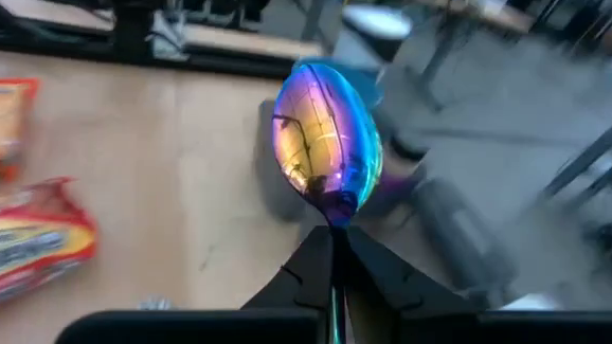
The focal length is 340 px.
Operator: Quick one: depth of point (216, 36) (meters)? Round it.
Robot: 0.7
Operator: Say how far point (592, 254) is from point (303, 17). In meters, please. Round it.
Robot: 3.0
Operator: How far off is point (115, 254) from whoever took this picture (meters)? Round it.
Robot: 0.3
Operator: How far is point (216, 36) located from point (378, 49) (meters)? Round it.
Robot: 1.6
